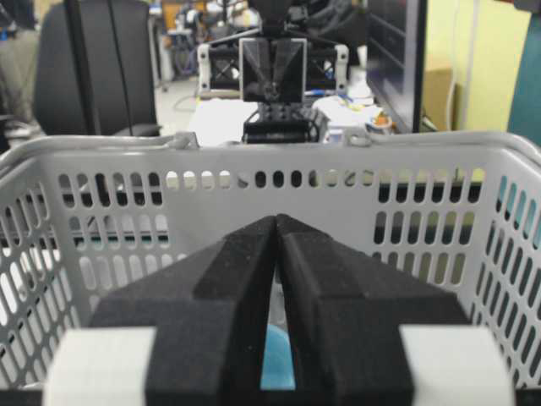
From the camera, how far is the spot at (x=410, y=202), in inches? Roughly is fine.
~15 inches.
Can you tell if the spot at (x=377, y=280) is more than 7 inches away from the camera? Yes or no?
No.
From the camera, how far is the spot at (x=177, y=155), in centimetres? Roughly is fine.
~38 centimetres.
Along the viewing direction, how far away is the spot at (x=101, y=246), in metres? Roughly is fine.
~0.40 metres.
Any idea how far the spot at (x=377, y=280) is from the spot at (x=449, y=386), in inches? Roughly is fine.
~1 inch.
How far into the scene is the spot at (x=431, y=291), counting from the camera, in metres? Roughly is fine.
~0.09 metres.
